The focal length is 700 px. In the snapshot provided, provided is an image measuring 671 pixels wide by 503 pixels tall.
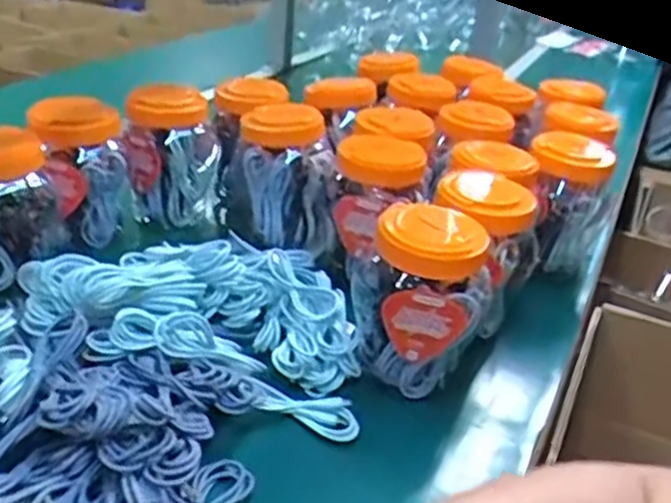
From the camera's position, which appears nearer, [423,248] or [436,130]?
[423,248]

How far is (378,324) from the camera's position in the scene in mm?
617

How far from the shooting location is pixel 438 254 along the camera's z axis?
572 mm

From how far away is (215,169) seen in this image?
937mm

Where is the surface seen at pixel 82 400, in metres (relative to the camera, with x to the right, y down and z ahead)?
(-0.178, 0.105, 0.495)

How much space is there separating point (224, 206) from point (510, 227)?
45.3 centimetres

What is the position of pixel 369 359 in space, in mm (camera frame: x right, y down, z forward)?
(32, 100, 649)

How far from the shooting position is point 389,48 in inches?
64.10

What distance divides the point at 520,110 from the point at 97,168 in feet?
2.014

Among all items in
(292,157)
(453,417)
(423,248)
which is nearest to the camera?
(423,248)

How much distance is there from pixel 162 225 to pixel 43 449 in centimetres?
42.5

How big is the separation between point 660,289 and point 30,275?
4.640 feet

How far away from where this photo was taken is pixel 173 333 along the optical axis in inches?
23.25

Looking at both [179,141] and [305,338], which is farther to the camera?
[179,141]

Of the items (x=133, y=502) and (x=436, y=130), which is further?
(x=436, y=130)

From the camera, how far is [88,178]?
0.772m

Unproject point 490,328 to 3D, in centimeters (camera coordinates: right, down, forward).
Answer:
(16.3, 8.1, 73.9)

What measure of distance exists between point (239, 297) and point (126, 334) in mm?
127

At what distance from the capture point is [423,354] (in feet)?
2.012

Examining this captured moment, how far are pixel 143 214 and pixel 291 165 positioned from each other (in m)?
0.224

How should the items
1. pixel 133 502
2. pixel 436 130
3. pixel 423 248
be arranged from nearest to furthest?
pixel 133 502 < pixel 423 248 < pixel 436 130

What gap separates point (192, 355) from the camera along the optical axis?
1.936 feet

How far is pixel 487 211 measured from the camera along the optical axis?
654mm
